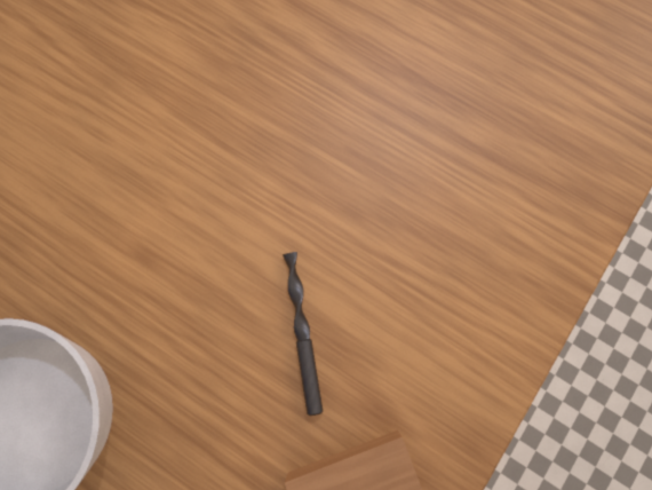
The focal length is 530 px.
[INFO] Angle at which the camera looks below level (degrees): 80°
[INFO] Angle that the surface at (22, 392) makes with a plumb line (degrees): 90°
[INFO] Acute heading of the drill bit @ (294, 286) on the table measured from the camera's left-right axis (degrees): 80°
